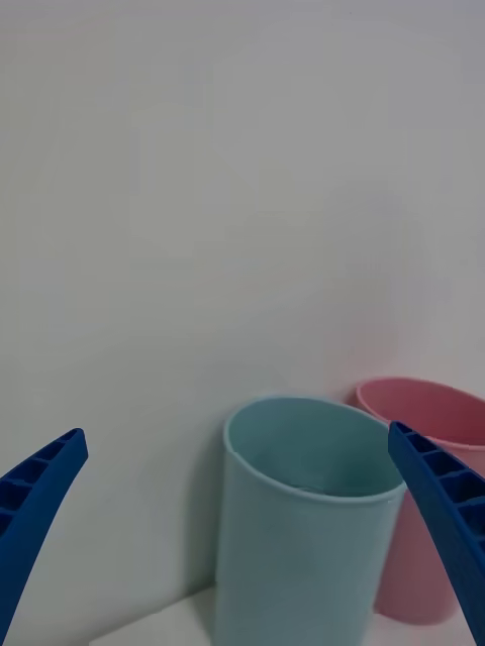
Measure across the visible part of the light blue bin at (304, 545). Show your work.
Physical size ≈ 14.1 cm
Edges: (221, 519), (393, 529)
Apparent size = √((393 - 221)² + (529 - 519)²) = 172 px
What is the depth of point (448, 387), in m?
0.50
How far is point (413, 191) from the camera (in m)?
0.46
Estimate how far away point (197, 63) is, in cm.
30.1
